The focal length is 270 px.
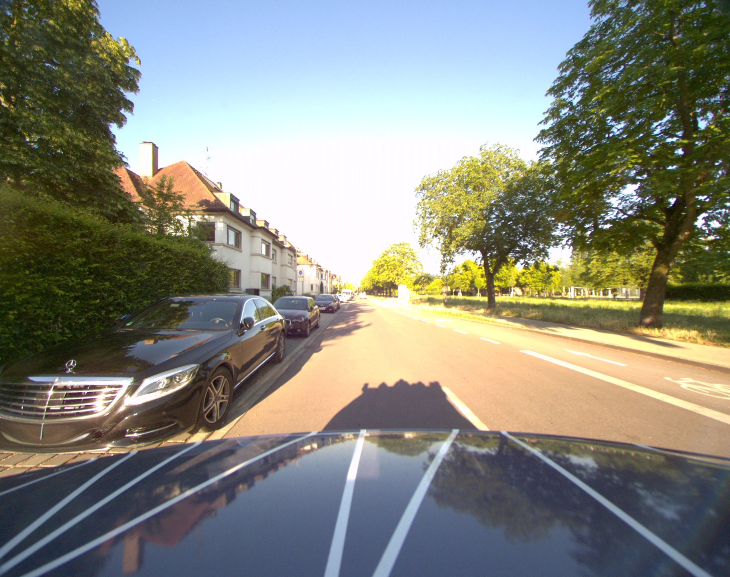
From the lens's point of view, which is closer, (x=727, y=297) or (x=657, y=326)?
(x=657, y=326)

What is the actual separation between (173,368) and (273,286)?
1013 inches

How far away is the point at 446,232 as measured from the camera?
18.1m

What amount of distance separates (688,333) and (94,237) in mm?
15427

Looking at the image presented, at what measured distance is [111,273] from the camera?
6.34m

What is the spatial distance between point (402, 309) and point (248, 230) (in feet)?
48.0

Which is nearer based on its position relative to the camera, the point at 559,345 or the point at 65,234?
the point at 65,234

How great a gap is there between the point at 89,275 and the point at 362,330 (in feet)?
28.3

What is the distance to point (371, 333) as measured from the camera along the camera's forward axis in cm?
1105

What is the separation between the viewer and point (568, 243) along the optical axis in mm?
9151

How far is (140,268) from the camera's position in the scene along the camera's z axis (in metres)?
7.32

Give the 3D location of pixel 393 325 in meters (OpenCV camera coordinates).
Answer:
(1.39, 1.83, 13.31)

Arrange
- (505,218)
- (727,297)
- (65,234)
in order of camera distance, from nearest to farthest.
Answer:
(65,234) < (505,218) < (727,297)

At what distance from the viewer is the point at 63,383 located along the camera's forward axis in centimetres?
231

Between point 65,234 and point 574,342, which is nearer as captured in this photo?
point 65,234

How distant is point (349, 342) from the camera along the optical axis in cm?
926

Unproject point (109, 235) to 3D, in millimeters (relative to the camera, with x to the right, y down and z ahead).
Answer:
(-6128, -1254, 6553)

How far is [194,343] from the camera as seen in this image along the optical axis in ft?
11.9

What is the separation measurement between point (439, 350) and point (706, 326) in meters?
10.6

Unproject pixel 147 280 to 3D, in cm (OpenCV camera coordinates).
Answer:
(-601, -20, 753)

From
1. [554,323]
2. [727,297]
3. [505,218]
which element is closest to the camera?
[554,323]

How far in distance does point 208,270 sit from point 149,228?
4.30 metres

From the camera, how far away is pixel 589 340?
26.4 ft
